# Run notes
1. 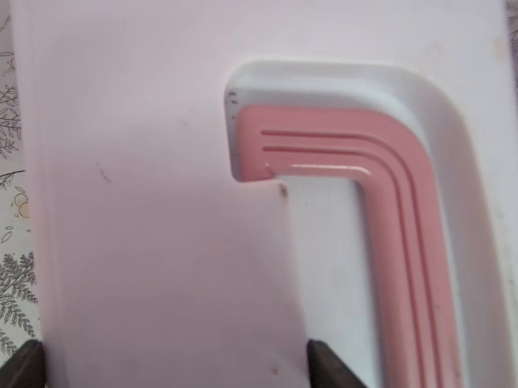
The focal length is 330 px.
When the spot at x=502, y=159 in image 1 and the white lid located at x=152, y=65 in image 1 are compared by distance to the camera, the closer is the white lid located at x=152, y=65 in image 1.
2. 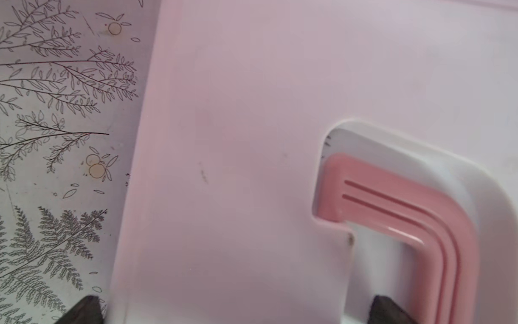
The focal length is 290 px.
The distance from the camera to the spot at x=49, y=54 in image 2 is 17 cm.
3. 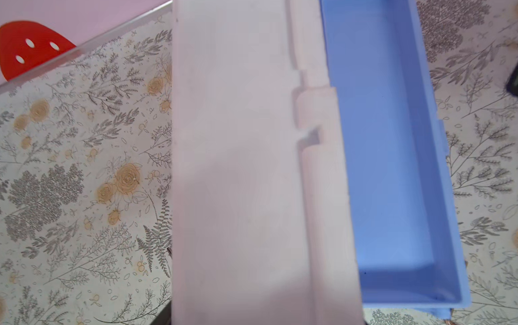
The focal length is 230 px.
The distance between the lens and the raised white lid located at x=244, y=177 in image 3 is 8 cm.
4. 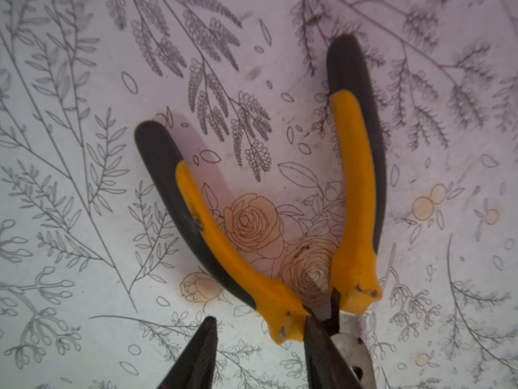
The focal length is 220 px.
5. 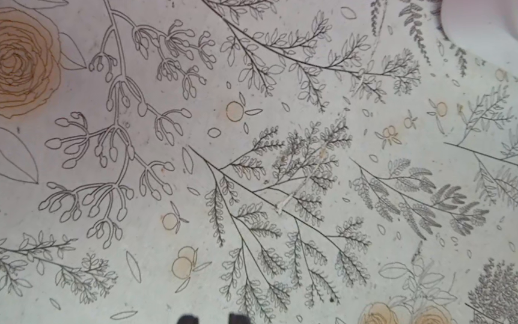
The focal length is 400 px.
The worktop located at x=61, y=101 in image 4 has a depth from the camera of 9 cm.
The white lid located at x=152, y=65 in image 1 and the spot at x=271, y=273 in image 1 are 6 cm apart.
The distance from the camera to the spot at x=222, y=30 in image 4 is 9 cm.
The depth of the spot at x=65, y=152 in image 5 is 15 cm.
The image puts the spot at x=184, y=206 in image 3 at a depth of 8 cm.
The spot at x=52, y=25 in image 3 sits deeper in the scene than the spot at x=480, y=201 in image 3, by 13 cm.
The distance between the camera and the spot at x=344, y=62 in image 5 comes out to 21 cm.
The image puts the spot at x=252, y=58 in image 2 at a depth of 9 cm.
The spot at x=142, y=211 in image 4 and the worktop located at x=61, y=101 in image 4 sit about 5 cm from each other.
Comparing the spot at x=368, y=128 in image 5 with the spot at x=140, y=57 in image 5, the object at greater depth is the spot at x=368, y=128 in image 5.
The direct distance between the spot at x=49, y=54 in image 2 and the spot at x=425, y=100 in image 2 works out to 21 cm.
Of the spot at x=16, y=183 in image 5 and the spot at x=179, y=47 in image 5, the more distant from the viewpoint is the spot at x=179, y=47 in image 5.
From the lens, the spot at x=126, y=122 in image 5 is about 16 cm away.
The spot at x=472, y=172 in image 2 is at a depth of 10 cm.
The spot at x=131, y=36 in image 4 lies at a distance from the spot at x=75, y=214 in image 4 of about 7 cm.
